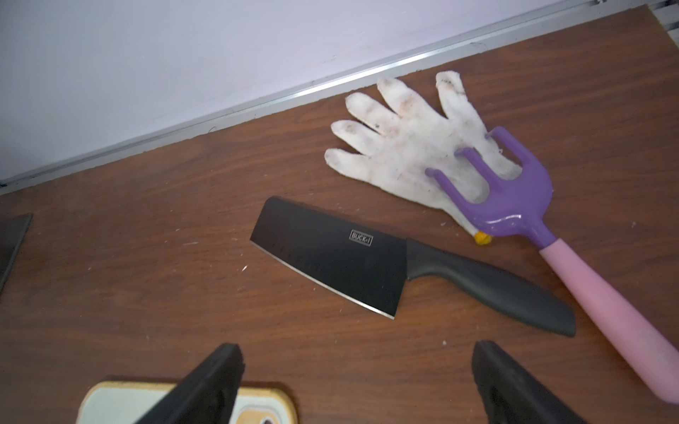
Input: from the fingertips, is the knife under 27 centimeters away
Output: Yes
